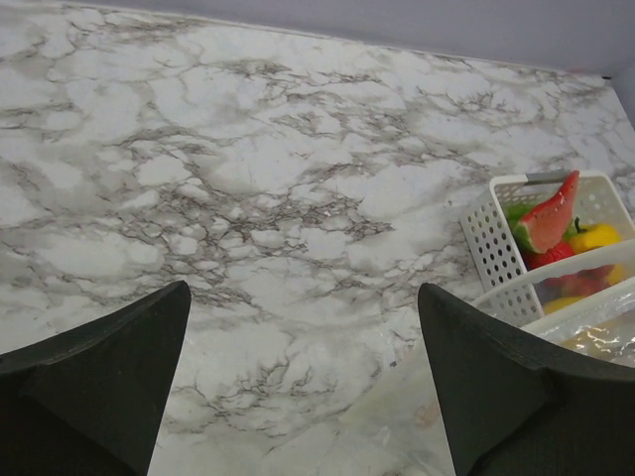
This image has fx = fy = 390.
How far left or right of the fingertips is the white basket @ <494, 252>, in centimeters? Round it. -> right: 22 centimeters
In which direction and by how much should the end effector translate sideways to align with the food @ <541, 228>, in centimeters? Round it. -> right: 26 centimeters
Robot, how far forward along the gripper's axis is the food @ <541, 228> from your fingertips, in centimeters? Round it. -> 22 centimeters
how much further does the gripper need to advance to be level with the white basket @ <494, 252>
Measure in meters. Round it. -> 0.22 meters
